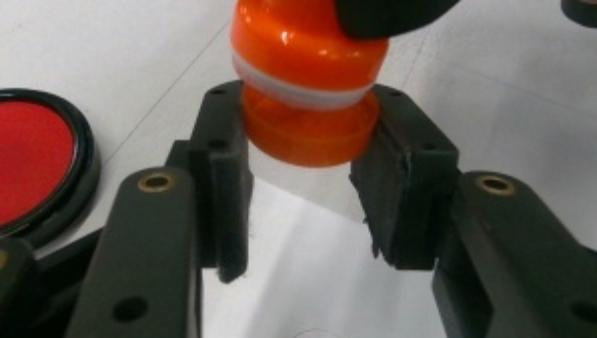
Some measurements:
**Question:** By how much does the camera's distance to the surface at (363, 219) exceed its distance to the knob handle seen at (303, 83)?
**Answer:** I'd say 8.4 cm.

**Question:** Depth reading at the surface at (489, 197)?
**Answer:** The camera is 7.5 cm from the surface at (489, 197).

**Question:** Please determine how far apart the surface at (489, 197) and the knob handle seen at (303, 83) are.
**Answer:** Somewhere around 3.7 cm.

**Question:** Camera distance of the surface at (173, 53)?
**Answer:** About 19.9 cm from the camera.

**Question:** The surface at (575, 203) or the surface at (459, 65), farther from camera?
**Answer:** The surface at (459, 65) is the farther one.

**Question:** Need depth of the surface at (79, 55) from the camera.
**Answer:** Its depth is about 19.2 cm.

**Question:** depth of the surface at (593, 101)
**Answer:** It's roughly 21.1 cm from the lens.

